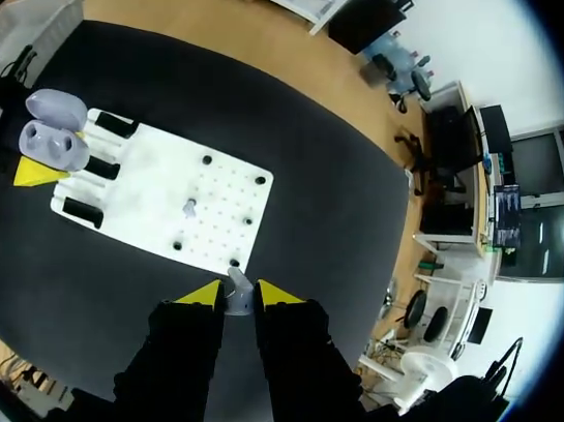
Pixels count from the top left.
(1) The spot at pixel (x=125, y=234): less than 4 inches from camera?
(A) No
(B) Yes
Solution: A
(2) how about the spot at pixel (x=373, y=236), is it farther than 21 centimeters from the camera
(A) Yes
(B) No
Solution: A
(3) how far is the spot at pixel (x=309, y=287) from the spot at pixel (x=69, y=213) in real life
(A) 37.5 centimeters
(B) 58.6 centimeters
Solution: A
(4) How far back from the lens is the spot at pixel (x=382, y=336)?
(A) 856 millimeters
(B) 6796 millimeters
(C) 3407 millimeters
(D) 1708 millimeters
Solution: D
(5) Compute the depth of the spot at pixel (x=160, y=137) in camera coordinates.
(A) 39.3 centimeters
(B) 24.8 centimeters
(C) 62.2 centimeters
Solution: B
